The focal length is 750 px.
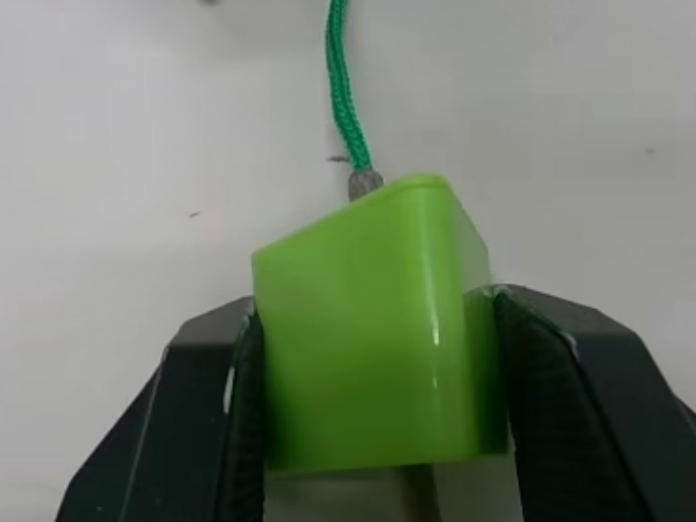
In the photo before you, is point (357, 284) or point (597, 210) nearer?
point (357, 284)

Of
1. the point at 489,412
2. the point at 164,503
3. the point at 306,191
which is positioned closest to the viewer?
the point at 164,503

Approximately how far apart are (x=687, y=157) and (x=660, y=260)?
0.018 metres

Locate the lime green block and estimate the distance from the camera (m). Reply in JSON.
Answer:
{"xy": [370, 328], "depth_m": 0.081}

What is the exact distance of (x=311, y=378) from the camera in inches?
3.33

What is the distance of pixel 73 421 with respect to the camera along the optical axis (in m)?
0.092

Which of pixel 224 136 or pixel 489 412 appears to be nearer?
pixel 489 412

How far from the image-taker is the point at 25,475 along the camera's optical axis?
0.295ft

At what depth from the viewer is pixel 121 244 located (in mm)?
101

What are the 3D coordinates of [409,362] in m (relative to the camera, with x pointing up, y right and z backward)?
(-0.010, 0.006, -0.077)

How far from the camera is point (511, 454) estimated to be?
92 millimetres

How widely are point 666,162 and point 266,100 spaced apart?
2.34 inches

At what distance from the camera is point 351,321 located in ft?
0.271

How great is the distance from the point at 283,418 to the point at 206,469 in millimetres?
24

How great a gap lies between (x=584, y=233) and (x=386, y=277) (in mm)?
39

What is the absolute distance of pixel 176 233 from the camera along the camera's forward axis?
0.102 meters

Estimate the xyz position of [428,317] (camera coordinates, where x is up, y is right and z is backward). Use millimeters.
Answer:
(-6, 8, -77)

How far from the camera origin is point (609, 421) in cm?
6.6
